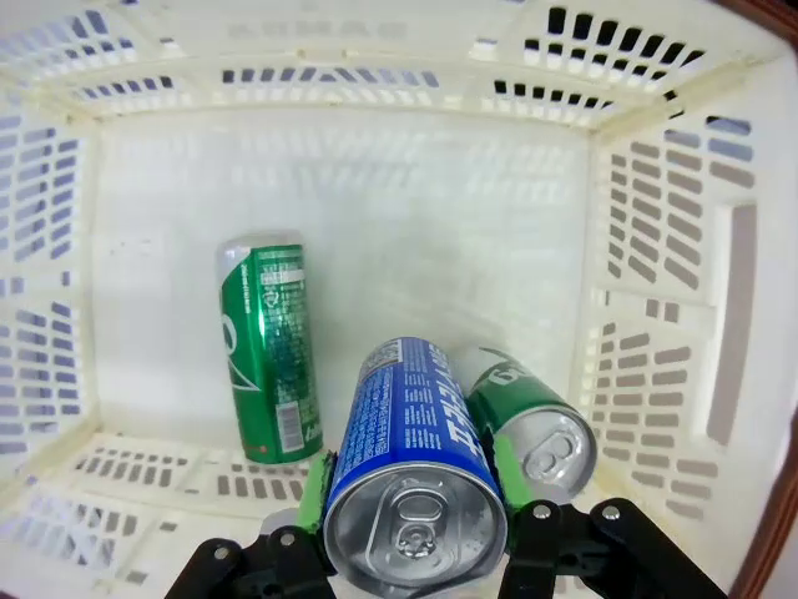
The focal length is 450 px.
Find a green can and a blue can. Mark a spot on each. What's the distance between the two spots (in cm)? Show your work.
Green can: pixel (268, 356), depth ≈ 24.1 cm
Blue can: pixel (419, 449), depth ≈ 10.5 cm
Gap in the image plane ≈ 7.7 cm
Depth gap = 24.1 - 10.5 = 13.6 cm
Straight-line distance = √(gap in the image plane² + depth gap²) = √(7.7² + 13.6²) = 15.6 cm
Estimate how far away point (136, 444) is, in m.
0.278
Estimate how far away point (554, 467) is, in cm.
17.5
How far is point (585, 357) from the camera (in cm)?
29.4
